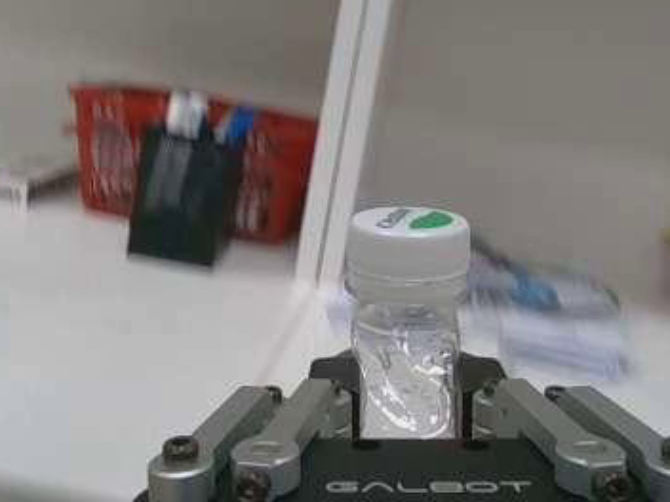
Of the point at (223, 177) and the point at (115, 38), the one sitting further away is the point at (115, 38).
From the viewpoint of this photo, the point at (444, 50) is 80.4 cm away.
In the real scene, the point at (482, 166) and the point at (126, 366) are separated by 52.1 cm, point to point.
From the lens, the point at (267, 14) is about 81.3 cm away.
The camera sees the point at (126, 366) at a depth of 41.8 cm.
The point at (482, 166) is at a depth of 82.8 cm.
